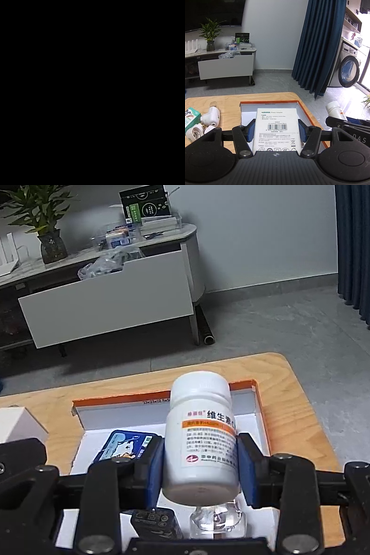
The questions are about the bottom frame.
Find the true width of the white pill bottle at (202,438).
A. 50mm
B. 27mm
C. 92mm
B
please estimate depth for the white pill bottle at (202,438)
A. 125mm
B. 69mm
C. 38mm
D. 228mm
A
